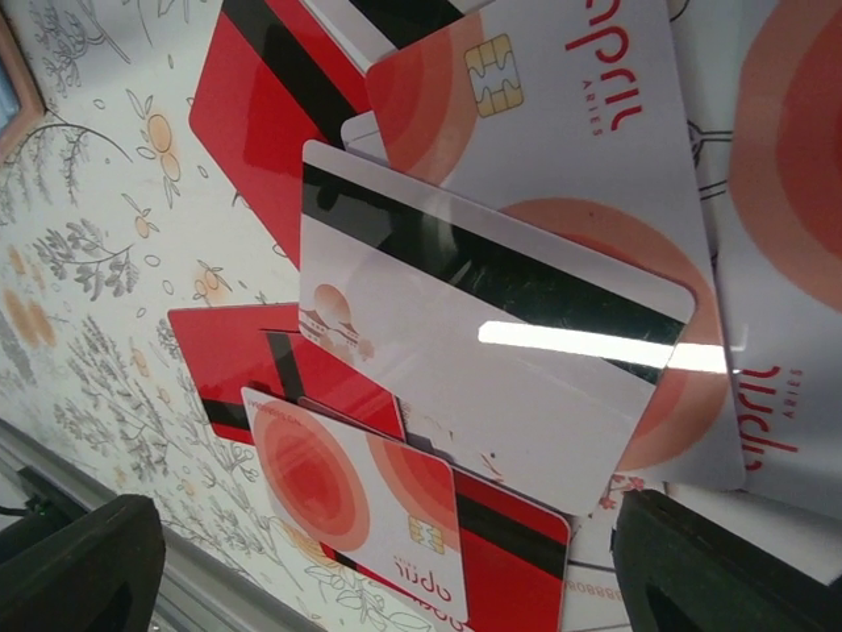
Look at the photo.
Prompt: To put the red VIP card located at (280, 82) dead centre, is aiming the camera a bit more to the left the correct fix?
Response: yes

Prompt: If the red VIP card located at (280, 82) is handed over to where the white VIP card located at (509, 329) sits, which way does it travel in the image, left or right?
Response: right

